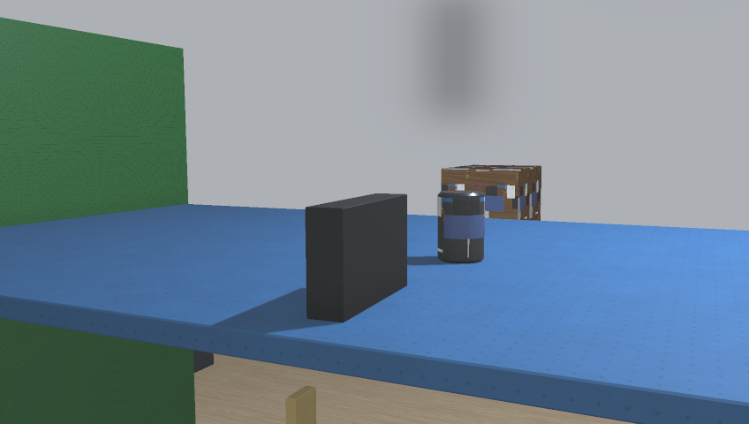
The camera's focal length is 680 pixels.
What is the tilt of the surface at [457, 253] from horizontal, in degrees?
approx. 90 degrees
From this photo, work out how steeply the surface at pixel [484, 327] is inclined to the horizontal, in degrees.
approx. 0 degrees
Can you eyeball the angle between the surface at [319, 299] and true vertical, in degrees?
approx. 0 degrees
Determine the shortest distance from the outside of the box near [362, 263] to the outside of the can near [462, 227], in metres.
approx. 0.179 meters
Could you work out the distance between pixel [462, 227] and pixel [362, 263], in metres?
approx. 0.329 meters
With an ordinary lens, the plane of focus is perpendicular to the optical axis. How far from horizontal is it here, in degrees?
approx. 84 degrees
